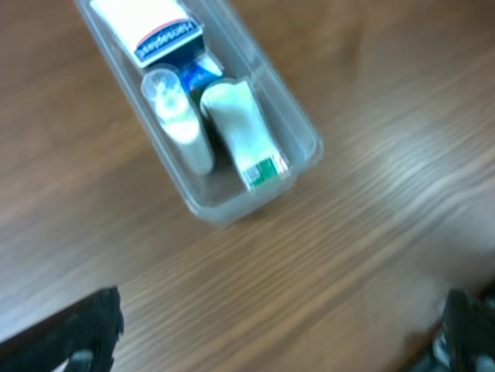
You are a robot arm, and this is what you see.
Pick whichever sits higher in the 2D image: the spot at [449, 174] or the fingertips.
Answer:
The spot at [449, 174]
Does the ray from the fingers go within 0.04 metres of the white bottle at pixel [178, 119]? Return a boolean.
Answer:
False
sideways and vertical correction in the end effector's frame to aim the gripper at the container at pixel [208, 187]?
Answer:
Left 0.086 metres and down 0.095 metres
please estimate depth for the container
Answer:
About 0.380 metres
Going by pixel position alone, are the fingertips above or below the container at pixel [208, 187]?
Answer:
Below
